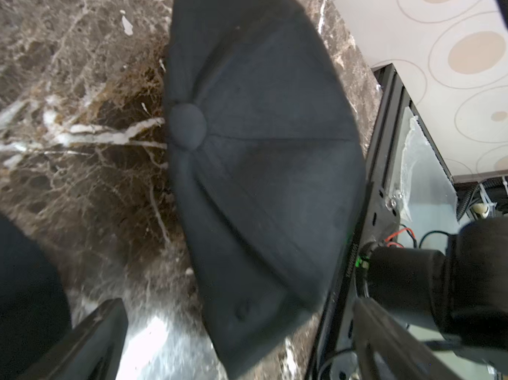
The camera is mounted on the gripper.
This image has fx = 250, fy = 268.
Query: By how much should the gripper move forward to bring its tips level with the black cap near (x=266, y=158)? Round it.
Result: 3 cm
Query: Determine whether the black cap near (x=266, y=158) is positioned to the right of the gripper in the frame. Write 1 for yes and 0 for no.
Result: 1
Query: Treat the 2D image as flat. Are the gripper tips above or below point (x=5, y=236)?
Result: below
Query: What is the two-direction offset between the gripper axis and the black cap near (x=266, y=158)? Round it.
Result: 1 cm right, 5 cm up
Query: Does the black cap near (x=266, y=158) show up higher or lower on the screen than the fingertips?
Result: higher
